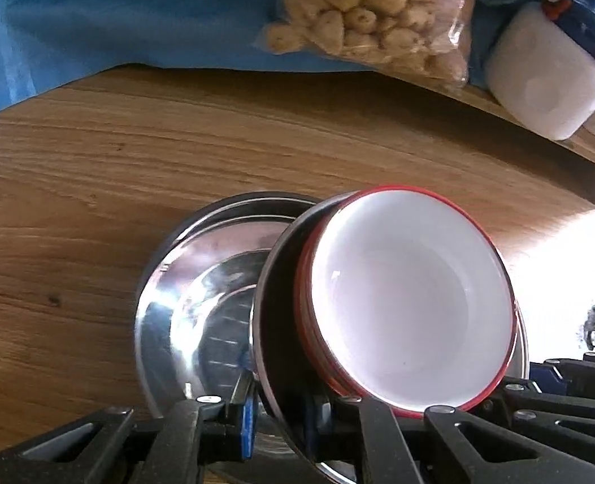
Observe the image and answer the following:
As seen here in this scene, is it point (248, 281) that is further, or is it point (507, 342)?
point (248, 281)

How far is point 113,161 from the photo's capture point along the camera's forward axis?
282 mm

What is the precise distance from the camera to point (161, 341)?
195 mm

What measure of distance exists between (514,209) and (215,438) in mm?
376

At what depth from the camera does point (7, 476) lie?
0.052 m

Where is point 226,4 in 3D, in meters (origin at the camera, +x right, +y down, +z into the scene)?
(-0.056, -0.198, 0.308)

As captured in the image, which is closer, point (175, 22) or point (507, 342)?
point (507, 342)

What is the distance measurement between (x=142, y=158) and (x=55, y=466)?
0.262m

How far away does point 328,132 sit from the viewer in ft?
1.172

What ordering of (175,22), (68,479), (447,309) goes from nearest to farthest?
(68,479), (447,309), (175,22)

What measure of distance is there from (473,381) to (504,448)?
0.063m

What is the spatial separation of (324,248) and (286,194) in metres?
0.125

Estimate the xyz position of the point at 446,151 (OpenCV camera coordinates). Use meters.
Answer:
(0.146, -0.091, 0.392)

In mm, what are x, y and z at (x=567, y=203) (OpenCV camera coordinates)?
(314, -51, 417)

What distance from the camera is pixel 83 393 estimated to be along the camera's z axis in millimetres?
193

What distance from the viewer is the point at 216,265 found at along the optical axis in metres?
0.232

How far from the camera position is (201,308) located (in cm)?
22.2

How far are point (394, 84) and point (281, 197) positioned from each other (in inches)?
10.04

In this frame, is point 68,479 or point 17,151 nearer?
point 68,479

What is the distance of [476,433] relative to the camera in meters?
0.082

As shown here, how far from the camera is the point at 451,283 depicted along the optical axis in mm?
158

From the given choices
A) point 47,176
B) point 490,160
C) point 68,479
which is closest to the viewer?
point 68,479

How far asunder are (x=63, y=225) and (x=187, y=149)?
10.8cm
